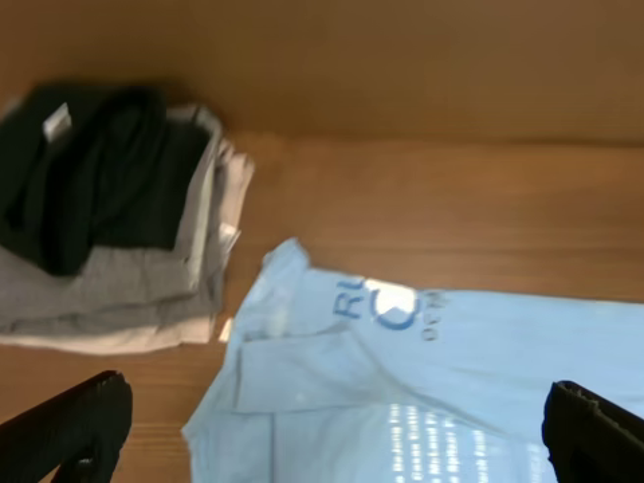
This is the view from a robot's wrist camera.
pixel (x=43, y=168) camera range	385 millimetres
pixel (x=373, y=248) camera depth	550 millimetres
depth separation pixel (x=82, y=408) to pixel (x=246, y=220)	483 millimetres
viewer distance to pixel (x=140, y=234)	430 millimetres
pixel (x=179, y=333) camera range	493 millimetres
